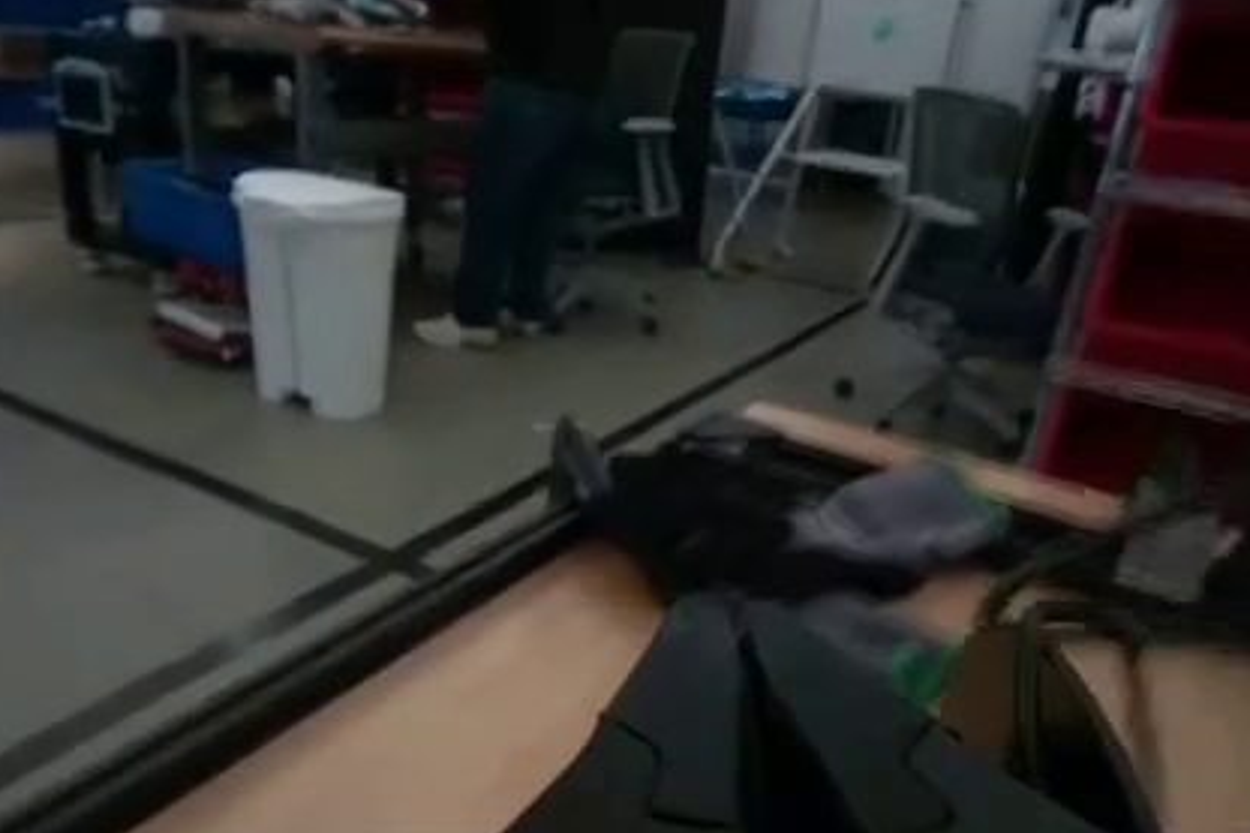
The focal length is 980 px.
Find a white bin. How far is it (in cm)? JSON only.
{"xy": [314, 218], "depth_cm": 245.3}
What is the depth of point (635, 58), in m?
3.540
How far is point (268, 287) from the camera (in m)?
2.608
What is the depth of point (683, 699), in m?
0.079
